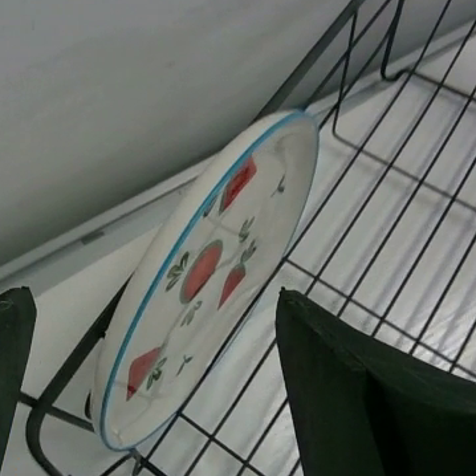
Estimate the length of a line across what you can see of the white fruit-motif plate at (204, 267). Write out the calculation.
True size ≈ 17.9 cm
Edge pixels: (95, 428), (308, 115)
Apparent size = √((308 - 95)² + (428 - 115)²) = 379 px
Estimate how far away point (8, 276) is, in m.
0.419
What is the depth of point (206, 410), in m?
0.350
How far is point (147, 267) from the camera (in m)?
0.195
